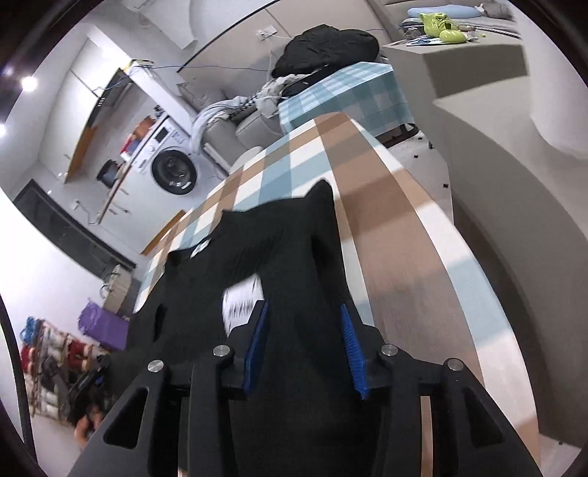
Question: If I'm looking through this camera, how far away is the point at <159, 214>, in inches?
Answer: 85.2 inches

Question: If I'm looking through this camera, how far away is the point at <441, 319>, in inches?
Answer: 5.2 inches

Question: If I'm looking through this camera, how far away is the point at <467, 394>, in inches?
Answer: 2.0 inches

Question: If I'm looking through this camera, how far away is the point at <434, 350>, in inches?
Answer: 4.9 inches

Question: If I'm looking through this camera, how far away is the point at <253, 268>, in inches?
Answer: 10.1 inches

Question: If I'm looking through this camera, how far away is the point at <432, 312>, in inches?
Answer: 5.5 inches

